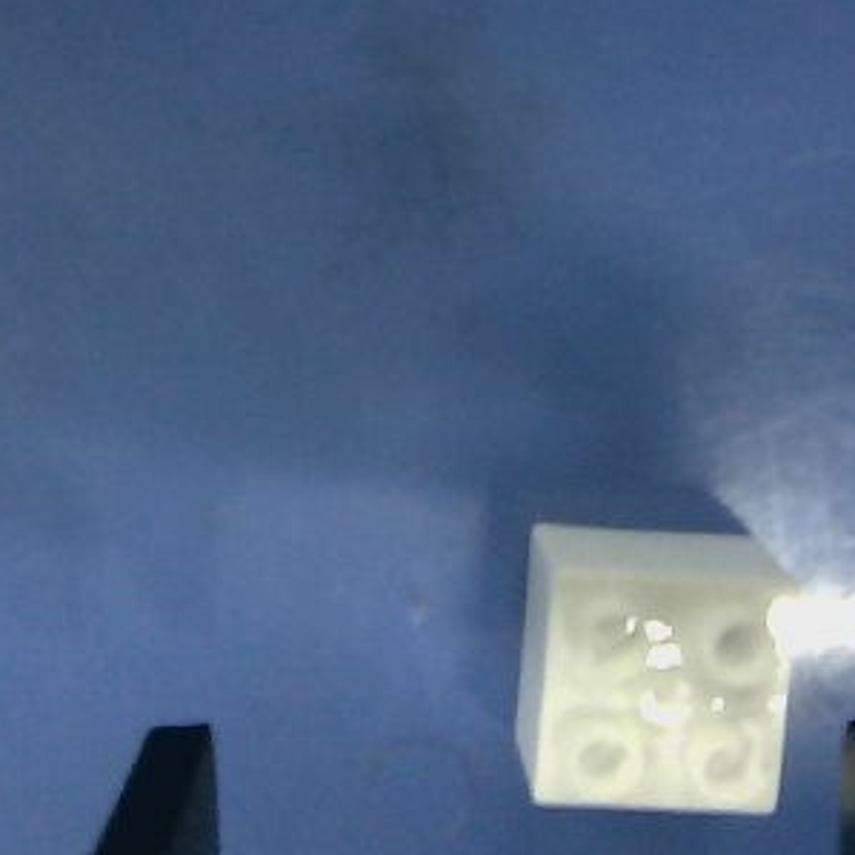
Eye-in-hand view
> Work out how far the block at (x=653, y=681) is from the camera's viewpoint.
6.9 inches
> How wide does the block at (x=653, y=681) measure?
1.4 inches
